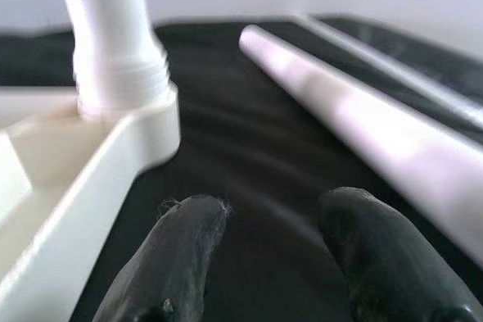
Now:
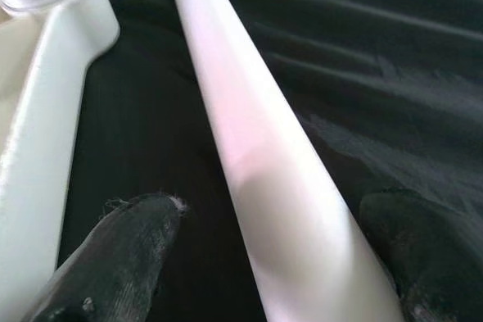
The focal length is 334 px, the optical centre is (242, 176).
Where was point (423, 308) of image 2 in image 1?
on the gripper
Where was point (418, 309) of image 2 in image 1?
on the gripper
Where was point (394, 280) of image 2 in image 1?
on the gripper
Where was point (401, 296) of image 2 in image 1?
on the gripper
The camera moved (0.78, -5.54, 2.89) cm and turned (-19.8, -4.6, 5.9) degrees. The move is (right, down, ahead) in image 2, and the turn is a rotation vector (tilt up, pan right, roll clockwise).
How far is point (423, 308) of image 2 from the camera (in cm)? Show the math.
Same point in image 1: it moves with the camera, so can't triangulate
Depth by eye ≈ 6.5 cm
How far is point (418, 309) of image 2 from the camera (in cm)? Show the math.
Same point in image 1: it moves with the camera, so can't triangulate
Depth by eye ≈ 6.6 cm
